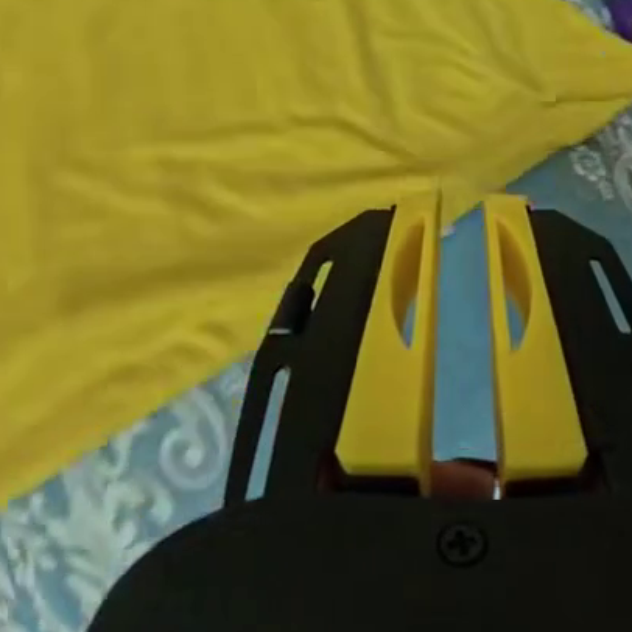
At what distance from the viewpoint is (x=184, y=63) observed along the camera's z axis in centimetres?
27.0

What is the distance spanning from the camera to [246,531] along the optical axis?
61 millimetres

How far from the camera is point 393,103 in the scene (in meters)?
0.293

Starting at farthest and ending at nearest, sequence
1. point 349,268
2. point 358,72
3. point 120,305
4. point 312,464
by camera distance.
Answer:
point 358,72 > point 120,305 > point 349,268 > point 312,464

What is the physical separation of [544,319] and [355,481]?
0.151 ft

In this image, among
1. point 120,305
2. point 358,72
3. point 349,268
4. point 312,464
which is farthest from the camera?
point 358,72

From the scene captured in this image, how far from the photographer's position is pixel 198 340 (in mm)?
250

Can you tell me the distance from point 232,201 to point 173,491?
0.551 feet

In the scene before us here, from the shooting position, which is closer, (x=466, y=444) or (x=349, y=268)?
(x=349, y=268)

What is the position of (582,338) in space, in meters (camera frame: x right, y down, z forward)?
(0.049, 0.006, 0.072)

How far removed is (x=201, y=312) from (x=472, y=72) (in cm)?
27.8

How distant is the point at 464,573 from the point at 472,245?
0.274 meters

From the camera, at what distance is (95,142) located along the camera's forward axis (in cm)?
24.8

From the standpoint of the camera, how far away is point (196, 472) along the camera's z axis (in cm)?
24.5

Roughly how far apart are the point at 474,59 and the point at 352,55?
0.110 meters

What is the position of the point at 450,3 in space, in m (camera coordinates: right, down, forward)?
(0.107, -0.280, 0.315)

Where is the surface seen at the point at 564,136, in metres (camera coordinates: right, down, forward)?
(0.210, -0.152, 0.312)

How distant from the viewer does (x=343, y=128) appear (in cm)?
28.5

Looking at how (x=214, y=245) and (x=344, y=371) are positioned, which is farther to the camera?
(x=214, y=245)

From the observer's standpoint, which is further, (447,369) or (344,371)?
(447,369)

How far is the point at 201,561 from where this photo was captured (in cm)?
5.9

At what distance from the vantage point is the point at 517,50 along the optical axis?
0.317m

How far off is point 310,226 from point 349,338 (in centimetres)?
19.0
